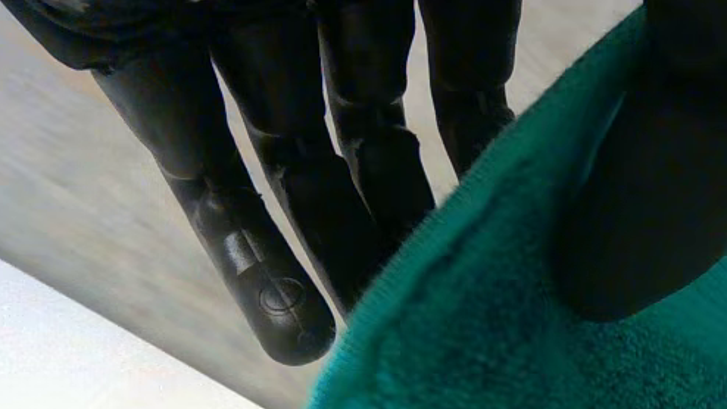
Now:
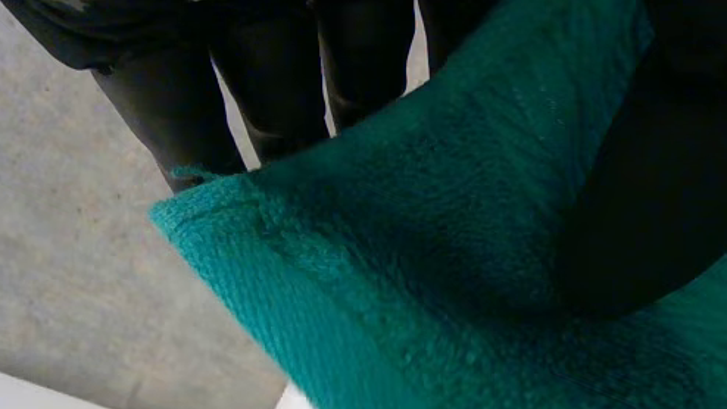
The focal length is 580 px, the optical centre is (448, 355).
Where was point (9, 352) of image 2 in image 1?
[260, 389]
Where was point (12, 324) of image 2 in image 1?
[267, 370]
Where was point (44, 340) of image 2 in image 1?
[284, 383]
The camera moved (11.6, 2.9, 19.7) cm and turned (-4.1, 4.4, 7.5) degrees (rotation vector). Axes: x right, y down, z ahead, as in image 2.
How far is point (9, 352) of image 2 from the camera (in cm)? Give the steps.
In image 1: (260, 389)
Lens distortion: small
Corrected for the turn = (260, 389) rotated by (4.1, -4.4, -7.5) degrees = (214, 376)
Disparity in x = 214 − 9 = 205 px
Pixels from centre = 214 − 448 = -234 px
Depth = (focal length × move right − pixels from centre × move ahead) ÷ disparity = (580 × 11.6 − (-234) × 19.7) ÷ 205 = (6728 − (-4609.8)) ÷ 205 = 11337.8 ÷ 205 = 55.3 cm
